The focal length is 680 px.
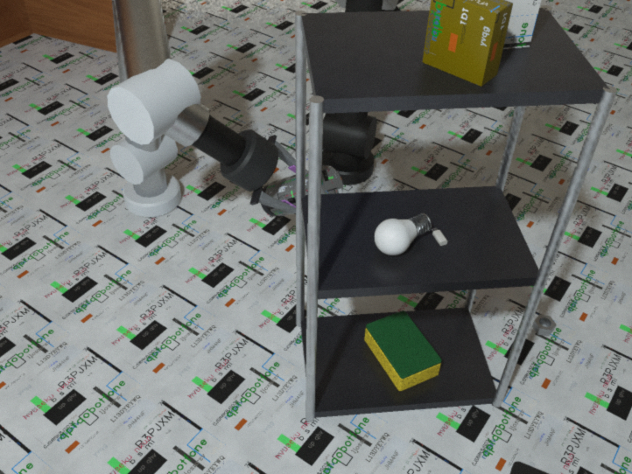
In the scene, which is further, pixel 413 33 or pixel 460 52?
pixel 413 33

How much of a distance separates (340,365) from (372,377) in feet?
0.181

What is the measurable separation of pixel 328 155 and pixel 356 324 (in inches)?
17.98

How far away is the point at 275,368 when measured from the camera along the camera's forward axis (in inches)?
43.32

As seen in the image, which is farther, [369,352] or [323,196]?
[369,352]

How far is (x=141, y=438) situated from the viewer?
1.005 meters

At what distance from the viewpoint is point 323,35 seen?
74.3cm

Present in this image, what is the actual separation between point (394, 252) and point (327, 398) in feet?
0.997

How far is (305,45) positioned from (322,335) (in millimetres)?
544

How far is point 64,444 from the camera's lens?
39.23 inches

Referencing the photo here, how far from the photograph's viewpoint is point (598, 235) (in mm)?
1346

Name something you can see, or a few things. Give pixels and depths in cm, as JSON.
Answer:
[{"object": "box", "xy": [466, 32], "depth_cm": 64.9}, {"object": "bulb", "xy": [400, 233], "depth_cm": 85.2}, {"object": "nut", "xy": [544, 329], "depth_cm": 114.8}, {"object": "sponge", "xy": [402, 350], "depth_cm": 106.2}]

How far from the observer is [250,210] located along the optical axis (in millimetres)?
1383

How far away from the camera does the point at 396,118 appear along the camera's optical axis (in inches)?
64.54

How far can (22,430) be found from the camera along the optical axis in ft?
3.320

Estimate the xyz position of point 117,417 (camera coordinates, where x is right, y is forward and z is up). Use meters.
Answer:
(-0.301, 1.030, -0.275)

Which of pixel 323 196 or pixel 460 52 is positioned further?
pixel 323 196

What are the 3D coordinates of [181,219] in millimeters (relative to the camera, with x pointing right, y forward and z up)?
(-270, 1358, 34)
